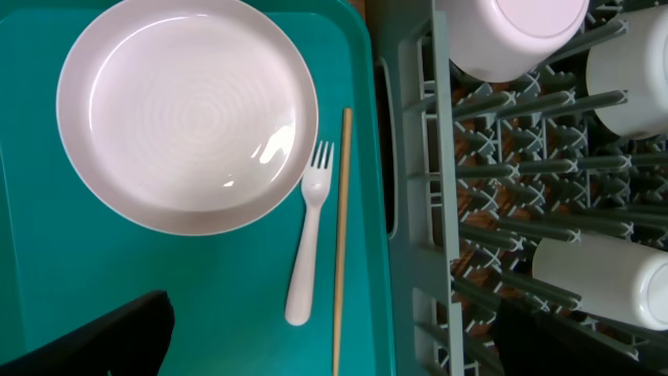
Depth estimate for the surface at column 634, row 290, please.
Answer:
Looks like 23.9 cm.
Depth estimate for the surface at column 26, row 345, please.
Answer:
Looks like 25.3 cm.
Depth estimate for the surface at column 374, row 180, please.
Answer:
Looks like 30.0 cm.
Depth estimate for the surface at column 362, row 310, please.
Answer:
Looks like 31.4 cm.
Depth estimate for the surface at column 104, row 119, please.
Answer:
Looks like 25.5 cm.
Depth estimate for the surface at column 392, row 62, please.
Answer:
Looks like 27.0 cm.
